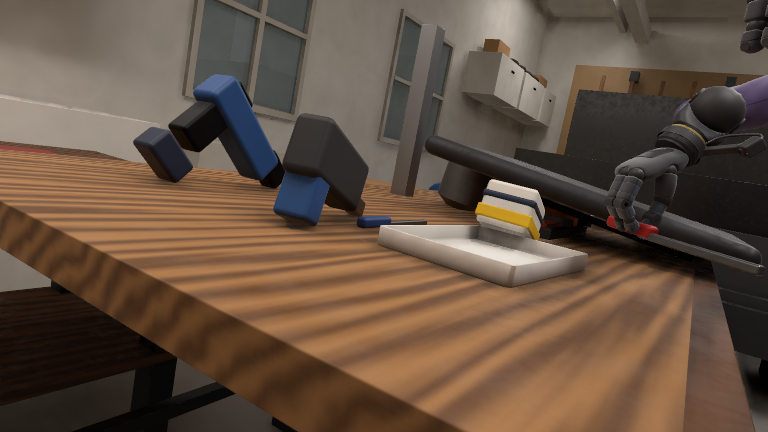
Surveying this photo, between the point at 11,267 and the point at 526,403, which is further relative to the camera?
the point at 11,267

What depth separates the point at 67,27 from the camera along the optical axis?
2.69 m

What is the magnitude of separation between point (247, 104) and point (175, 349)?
69.8cm

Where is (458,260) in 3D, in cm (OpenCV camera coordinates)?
(9.0, 5.4, 59.1)

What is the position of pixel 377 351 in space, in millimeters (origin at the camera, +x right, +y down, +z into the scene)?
(-4, 85, 309)

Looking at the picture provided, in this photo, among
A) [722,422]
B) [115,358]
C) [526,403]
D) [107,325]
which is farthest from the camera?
[107,325]

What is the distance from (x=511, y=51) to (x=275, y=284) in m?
8.27

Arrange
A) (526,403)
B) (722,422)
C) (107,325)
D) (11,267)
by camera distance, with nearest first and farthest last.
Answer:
(526,403), (722,422), (107,325), (11,267)

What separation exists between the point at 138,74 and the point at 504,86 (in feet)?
16.09

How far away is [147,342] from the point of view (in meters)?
1.42

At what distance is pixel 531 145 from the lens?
918.2cm

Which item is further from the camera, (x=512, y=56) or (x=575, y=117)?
(x=512, y=56)

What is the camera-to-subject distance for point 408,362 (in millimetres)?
301

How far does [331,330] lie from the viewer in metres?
0.33

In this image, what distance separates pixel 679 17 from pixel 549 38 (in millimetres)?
2042

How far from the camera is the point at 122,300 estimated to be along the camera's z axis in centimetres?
39.4

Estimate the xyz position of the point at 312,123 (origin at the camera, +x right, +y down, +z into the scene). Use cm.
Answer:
(-9.9, -12.9, 68.4)

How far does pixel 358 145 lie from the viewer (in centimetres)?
510.2

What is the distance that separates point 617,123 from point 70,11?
3843mm

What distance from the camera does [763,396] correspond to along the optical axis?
2983 millimetres

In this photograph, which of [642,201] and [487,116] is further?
[487,116]

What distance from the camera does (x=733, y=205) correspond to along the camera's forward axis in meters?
2.67

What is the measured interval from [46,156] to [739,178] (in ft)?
13.57
